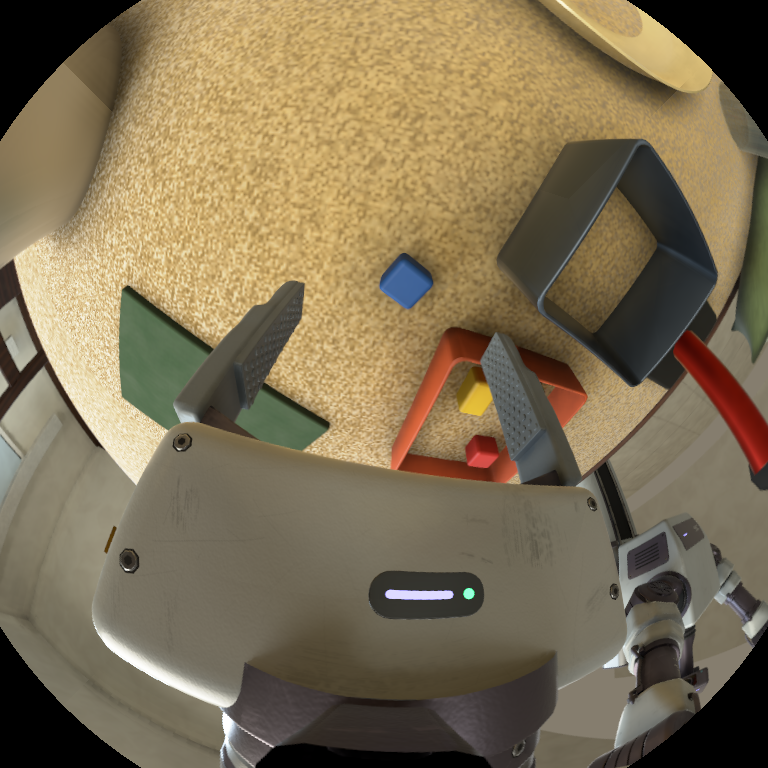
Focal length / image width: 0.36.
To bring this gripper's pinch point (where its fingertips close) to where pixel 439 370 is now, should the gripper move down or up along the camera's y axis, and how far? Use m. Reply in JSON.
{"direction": "down", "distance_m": 0.022}

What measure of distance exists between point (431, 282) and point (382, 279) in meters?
0.032

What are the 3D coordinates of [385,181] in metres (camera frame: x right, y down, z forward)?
(0.001, -0.128, 0.140)

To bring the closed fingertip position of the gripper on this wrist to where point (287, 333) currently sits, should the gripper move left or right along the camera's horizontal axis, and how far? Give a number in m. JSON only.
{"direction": "left", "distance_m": 0.053}

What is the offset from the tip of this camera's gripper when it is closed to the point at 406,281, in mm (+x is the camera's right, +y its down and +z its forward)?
(6, -33, 25)

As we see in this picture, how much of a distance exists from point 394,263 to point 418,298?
29mm

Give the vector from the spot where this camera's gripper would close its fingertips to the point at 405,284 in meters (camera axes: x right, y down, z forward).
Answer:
(0.005, -0.032, 0.026)

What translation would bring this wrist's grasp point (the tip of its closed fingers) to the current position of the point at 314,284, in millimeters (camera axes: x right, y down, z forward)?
(-60, -42, 49)

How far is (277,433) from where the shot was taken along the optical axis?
0.301m

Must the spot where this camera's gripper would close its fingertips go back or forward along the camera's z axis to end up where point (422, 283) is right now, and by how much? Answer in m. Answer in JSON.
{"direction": "forward", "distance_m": 0.025}

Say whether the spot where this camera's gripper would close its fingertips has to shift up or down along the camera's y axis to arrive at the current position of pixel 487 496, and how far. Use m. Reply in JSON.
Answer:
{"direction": "down", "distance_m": 0.055}

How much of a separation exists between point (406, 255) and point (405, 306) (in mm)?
35

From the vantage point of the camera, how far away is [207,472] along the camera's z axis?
3.9 centimetres

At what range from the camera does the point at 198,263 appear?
176 mm

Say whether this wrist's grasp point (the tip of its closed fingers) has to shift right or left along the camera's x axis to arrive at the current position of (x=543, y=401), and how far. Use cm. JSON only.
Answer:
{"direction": "right", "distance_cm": 5.8}

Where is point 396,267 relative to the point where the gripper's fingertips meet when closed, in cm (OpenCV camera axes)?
(0.0, -4.1, 2.0)

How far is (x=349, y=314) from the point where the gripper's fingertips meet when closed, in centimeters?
7.7

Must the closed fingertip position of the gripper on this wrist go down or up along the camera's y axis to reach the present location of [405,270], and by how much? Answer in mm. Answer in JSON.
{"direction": "up", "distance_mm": 39}

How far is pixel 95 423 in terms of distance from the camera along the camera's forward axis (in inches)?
15.32

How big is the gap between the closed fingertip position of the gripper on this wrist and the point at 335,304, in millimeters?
80
